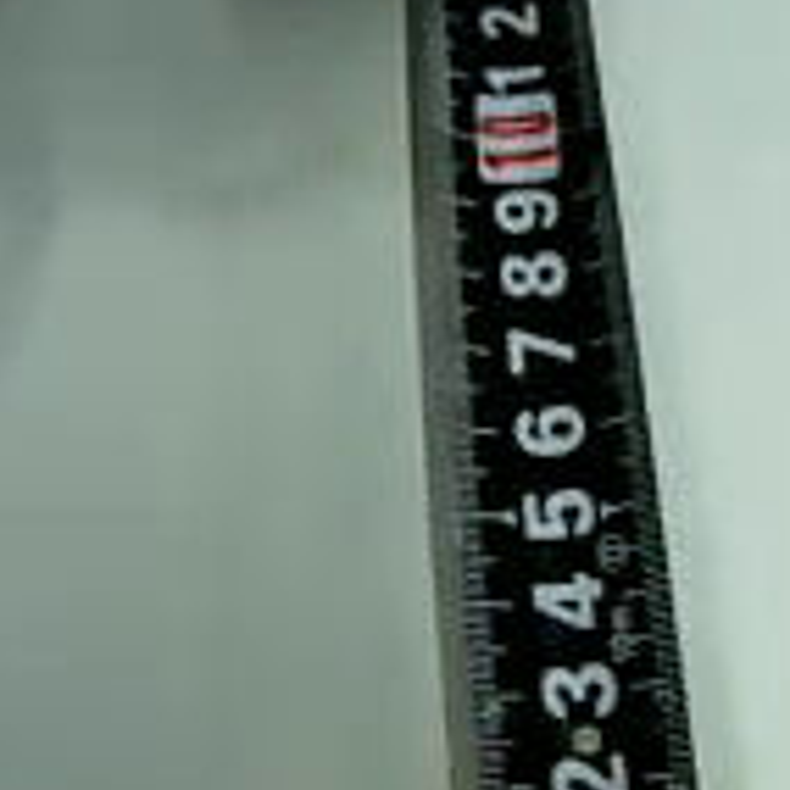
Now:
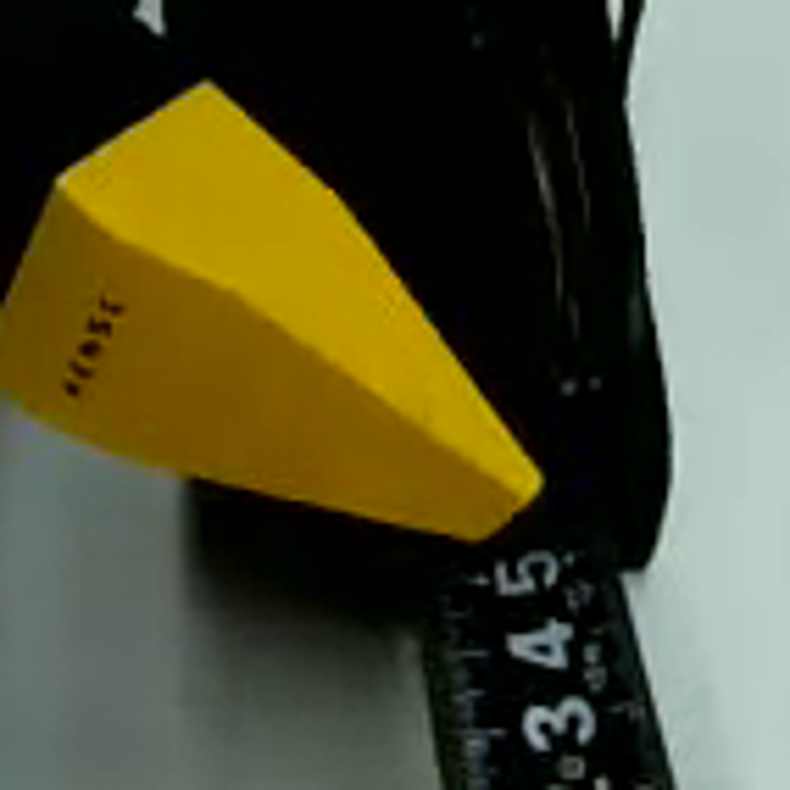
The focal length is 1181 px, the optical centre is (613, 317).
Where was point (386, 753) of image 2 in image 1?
[370, 90]
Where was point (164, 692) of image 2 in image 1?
[182, 50]
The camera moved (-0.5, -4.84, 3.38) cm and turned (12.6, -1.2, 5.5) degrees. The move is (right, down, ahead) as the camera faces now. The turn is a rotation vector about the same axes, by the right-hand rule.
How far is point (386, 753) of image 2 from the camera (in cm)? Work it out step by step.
Match in image 1: (370, 90)
Lens distortion: too large to triangulate
Depth ≈ 14.3 cm
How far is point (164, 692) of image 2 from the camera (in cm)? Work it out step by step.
Match in image 1: (182, 50)
Lens distortion: too large to triangulate
Depth ≈ 14.9 cm
